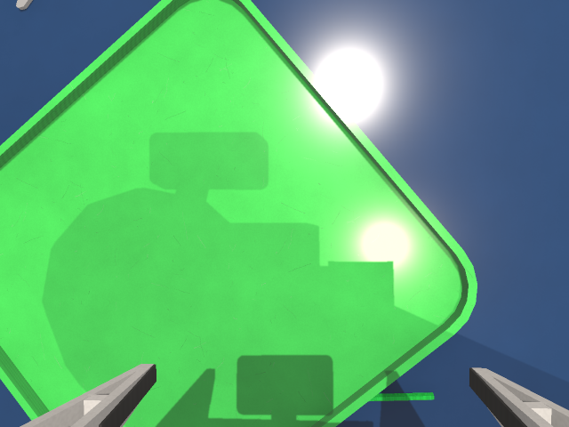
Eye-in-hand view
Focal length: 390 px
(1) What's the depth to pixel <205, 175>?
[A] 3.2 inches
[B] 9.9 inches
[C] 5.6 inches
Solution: B
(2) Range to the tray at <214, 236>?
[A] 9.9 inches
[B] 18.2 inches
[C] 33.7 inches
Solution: A
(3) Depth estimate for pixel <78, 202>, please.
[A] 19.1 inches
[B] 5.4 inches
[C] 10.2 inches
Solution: C
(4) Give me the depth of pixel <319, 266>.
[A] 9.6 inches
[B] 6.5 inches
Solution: A
